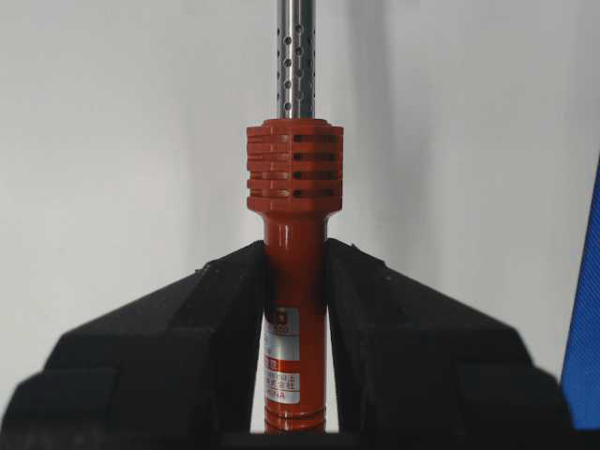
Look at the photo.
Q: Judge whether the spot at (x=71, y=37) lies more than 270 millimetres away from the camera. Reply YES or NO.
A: NO
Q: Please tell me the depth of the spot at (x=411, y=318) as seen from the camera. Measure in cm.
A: Maybe 9.1 centimetres.
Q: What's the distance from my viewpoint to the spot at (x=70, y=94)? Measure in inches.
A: 7.6 inches or so.
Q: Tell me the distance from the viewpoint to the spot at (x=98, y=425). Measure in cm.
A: About 6.7 centimetres from the camera.
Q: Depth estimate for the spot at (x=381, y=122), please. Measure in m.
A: It's about 0.208 metres away.
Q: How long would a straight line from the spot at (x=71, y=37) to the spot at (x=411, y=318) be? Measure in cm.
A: About 14.9 centimetres apart.
